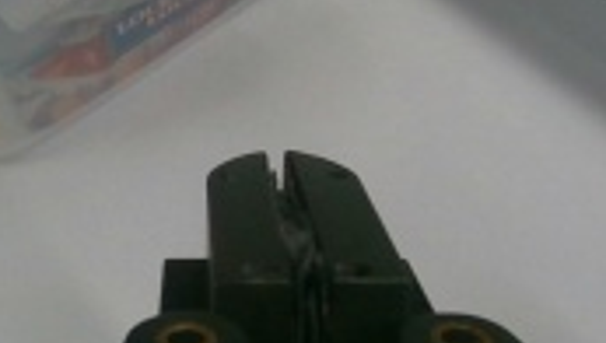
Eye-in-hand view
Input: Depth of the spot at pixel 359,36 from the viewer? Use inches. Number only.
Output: 8.8
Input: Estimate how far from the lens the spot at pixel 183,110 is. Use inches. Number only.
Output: 8.1
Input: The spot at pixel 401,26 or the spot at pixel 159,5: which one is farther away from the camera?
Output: spot at pixel 401,26
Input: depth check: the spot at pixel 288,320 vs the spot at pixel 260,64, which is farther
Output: spot at pixel 260,64
